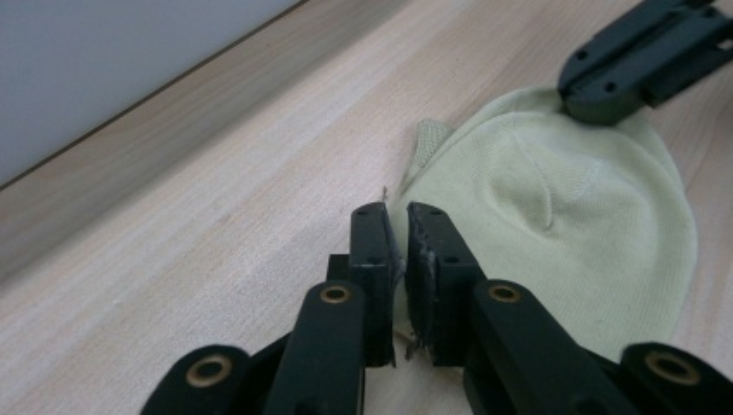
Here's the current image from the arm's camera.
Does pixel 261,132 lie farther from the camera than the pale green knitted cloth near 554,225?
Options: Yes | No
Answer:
Yes
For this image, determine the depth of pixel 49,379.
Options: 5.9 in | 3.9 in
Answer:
3.9 in
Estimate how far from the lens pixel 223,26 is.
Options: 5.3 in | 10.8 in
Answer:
5.3 in
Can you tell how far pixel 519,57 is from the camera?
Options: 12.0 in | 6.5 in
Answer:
6.5 in
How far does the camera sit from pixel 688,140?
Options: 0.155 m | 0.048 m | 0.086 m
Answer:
0.155 m
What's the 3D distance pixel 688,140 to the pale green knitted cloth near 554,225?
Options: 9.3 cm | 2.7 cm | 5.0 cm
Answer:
9.3 cm
